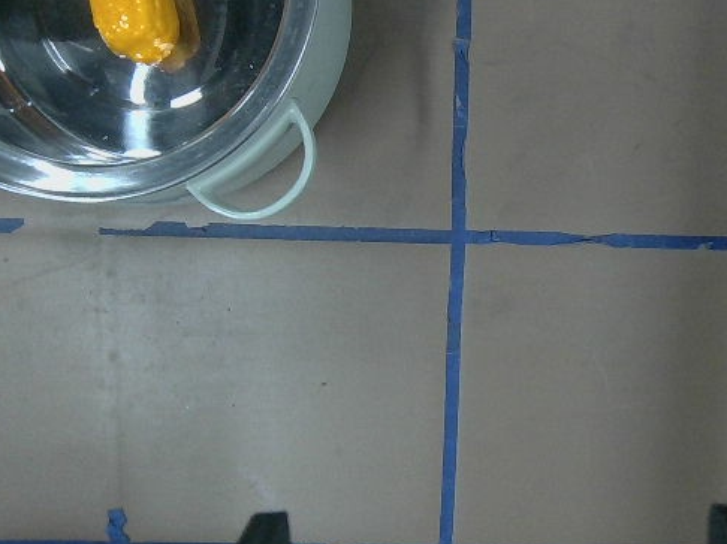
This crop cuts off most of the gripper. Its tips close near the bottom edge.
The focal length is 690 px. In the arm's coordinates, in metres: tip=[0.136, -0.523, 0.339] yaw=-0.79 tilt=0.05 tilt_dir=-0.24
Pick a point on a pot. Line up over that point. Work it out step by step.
Pot: at (325, 50)
Spot straight below the gripper: (444, 322)
Offset right in the image ≈ -0.064 m
Offset up in the image ≈ 0.166 m
Image right, in the arm's axes = (cos(yaw), sin(yaw)) = (cos(-0.79), sin(-0.79)) = (0.704, -0.710)
Image up, in the arm's axes = (-sin(yaw), cos(yaw)) = (0.710, 0.704)
Move = offset right · image right + offset up · image up = -0.064 · (0.704, -0.710) + 0.166 · (0.710, 0.704) = (0.073, 0.162) m
Target = tip + move = (0.136, -0.523) + (0.073, 0.162) = (0.209, -0.361) m
Distance to move = √(0.073² + 0.162²) = 0.178 m
Lined up to begin with (within 0.02 m)? 0.178 ≥ 0.02, so no
